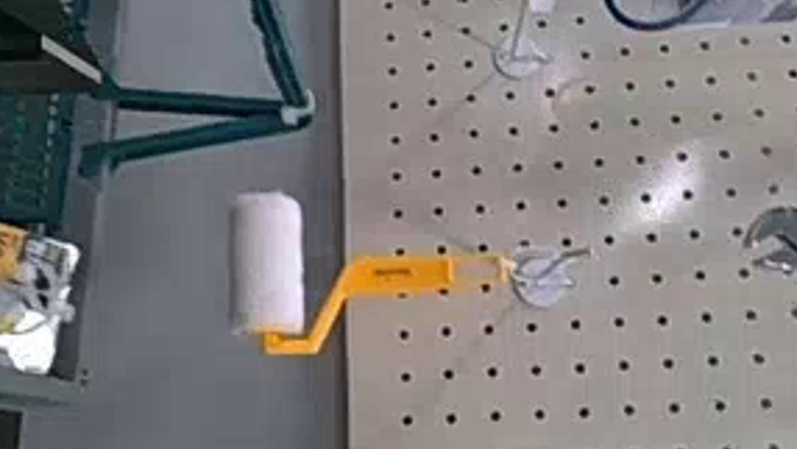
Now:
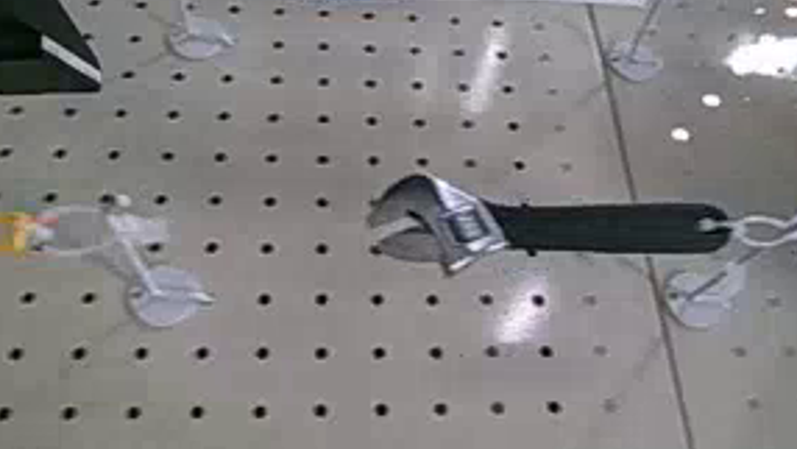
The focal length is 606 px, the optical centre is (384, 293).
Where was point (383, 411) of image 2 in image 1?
[714, 362]
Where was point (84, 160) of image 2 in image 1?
[456, 177]
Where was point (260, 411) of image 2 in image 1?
[624, 365]
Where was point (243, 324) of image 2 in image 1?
[601, 301]
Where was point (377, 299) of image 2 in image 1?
[700, 275]
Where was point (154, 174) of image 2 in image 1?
[512, 184]
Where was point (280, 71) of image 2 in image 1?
[590, 80]
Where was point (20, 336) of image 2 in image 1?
[445, 318]
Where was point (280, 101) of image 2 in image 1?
[595, 109]
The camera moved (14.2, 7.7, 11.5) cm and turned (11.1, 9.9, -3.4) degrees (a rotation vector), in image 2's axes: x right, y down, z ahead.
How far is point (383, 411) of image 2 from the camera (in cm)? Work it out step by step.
Same point in image 1: (714, 362)
Lens distortion: small
With the camera's turn undone = (714, 362) rotated by (-11.1, -9.9, 3.4) degrees = (592, 492)
Disparity in x = 592 − 383 = 209 px
Pixels from centre = 592 − 384 = 208 px
Depth = (focal length × move right − pixels from centre × move ahead) / disparity = (606 × 14.2 − 208 × 11.5) / 209 = (8605.2 − 2392) / 209 = 6213.2 / 209 = 29.7 cm
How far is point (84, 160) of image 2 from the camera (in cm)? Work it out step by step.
Same point in image 1: (456, 177)
Lens distortion: small
With the camera's turn undone = (456, 177) rotated by (-11.1, -9.9, 3.4) degrees = (353, 298)
Disparity in x = 353 − 84 = 269 px
Pixels from centre = 353 − 384 = -31 px
Depth = (focal length × move right − pixels from centre × move ahead) / disparity = (606 × 14.2 − (-31) × 11.5) / 269 = (8605.2 − (-356.5)) / 269 = 8961.7 / 269 = 33.3 cm
